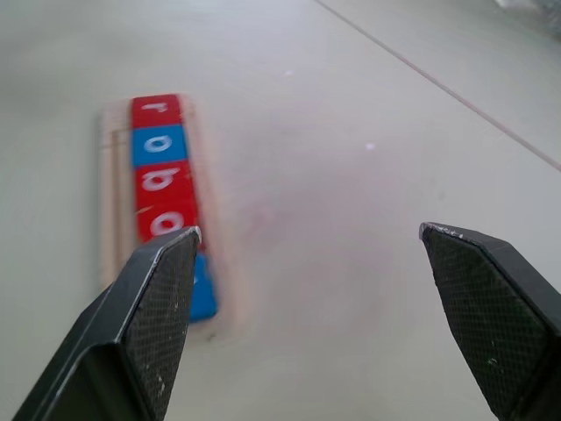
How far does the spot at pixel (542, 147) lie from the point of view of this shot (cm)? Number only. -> 24.6
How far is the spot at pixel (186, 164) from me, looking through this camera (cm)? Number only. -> 20.7
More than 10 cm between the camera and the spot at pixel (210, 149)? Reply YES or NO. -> YES
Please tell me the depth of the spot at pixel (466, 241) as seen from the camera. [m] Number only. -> 0.078
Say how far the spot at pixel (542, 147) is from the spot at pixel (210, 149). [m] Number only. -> 0.235
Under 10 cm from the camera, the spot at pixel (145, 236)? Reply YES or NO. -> NO
